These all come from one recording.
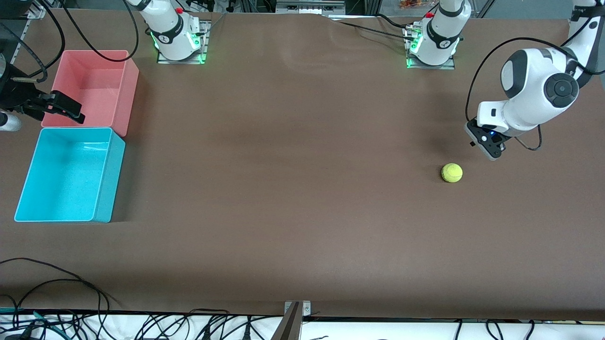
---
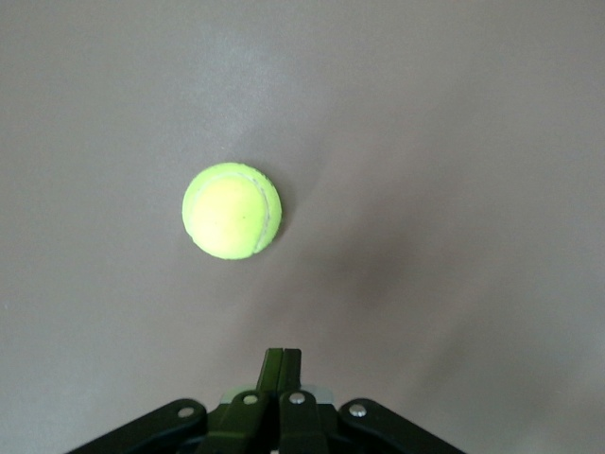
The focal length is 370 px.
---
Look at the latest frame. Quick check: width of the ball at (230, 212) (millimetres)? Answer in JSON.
{"result_mm": 65}
